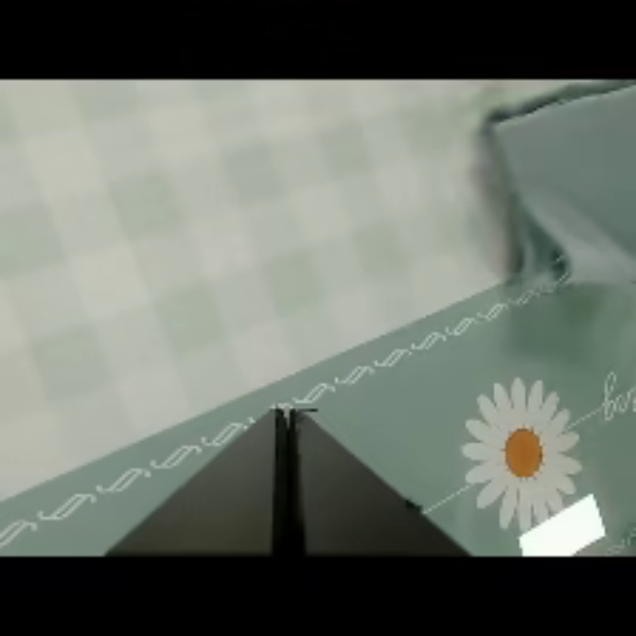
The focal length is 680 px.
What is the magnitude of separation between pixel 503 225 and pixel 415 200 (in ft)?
0.284

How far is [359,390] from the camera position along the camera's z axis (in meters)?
0.484

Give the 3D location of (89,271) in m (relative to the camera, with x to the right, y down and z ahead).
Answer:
(-0.125, -0.035, 0.412)

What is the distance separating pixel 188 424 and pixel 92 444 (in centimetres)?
6.0

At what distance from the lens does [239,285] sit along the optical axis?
453mm

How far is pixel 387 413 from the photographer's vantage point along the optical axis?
1.615 ft

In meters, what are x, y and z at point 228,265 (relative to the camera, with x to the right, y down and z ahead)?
(-0.045, -0.042, 0.451)

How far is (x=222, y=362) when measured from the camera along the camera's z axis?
44.3 centimetres

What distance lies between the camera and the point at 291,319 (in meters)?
0.467

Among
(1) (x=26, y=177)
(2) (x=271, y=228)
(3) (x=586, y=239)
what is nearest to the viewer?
(1) (x=26, y=177)

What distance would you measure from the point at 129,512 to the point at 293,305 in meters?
0.171

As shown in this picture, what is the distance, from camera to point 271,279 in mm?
463

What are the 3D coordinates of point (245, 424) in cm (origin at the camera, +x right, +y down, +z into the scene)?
(-3.3, 6.3, 44.6)

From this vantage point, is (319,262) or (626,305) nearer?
(319,262)

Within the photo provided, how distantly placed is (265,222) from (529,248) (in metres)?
0.237

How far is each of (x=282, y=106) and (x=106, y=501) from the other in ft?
0.945

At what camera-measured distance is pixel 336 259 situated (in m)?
0.486

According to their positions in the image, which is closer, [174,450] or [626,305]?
[174,450]

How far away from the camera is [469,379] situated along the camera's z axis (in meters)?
0.527

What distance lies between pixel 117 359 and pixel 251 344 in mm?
88

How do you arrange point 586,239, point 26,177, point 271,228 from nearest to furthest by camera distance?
point 26,177, point 271,228, point 586,239

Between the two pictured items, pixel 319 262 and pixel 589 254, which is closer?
pixel 319 262

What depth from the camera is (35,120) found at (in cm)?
40.7
